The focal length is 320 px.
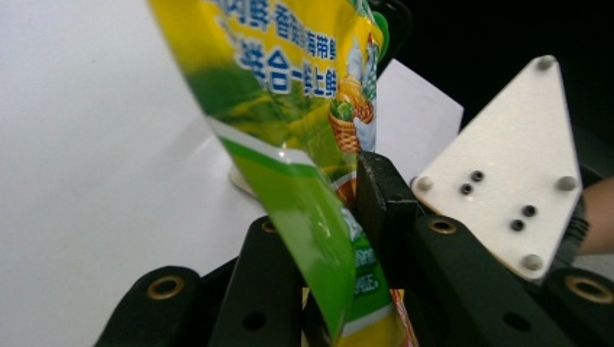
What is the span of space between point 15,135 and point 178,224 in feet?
0.44

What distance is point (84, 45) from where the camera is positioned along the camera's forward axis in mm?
290

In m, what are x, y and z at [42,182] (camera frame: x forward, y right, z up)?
(0.222, -0.188, -0.007)

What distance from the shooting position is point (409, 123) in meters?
0.42

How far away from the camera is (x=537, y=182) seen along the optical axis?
127 mm

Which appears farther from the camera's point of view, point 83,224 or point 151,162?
point 151,162

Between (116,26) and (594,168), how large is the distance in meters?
0.54

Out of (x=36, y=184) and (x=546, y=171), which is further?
(x=36, y=184)

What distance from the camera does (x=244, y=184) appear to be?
0.901ft

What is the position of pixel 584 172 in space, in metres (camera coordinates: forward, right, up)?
(0.351, 0.312, 0.001)

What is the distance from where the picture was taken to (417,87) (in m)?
0.47

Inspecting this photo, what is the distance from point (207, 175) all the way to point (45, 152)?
11.7 centimetres

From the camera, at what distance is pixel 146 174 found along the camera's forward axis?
25.4 centimetres

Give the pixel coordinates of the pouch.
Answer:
[304, 145]

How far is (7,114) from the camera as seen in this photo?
0.771 ft

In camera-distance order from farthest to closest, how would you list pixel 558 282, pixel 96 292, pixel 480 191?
1. pixel 96 292
2. pixel 480 191
3. pixel 558 282

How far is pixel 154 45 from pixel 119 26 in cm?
3.8

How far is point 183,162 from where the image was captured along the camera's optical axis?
271 millimetres
